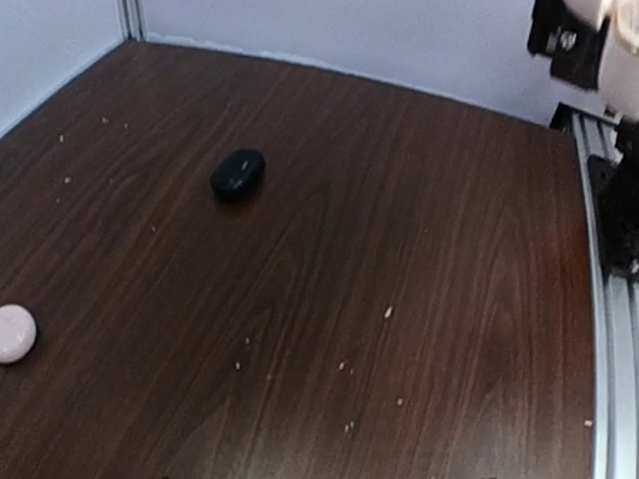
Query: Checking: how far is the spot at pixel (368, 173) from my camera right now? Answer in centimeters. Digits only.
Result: 49.2
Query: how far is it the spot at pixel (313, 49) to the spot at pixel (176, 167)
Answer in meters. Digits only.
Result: 0.328
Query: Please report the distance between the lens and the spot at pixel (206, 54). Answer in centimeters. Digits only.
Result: 66.6
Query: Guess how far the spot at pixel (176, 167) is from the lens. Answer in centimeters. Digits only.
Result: 48.4
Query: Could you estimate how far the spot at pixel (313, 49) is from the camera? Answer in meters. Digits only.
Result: 0.691
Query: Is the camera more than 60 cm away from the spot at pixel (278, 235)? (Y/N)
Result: N.
